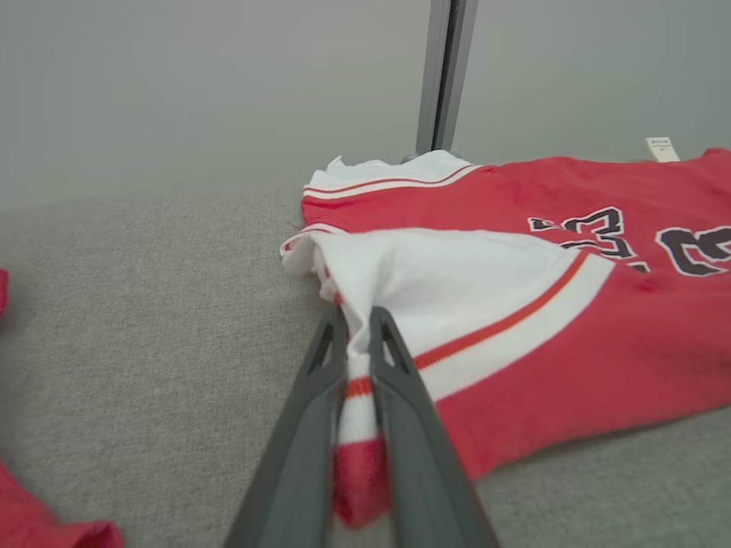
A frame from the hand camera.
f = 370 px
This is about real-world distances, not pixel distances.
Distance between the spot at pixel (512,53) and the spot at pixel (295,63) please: 32.9 cm
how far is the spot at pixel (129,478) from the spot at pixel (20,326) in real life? 12.0 cm
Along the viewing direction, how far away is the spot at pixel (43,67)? 47.7 cm
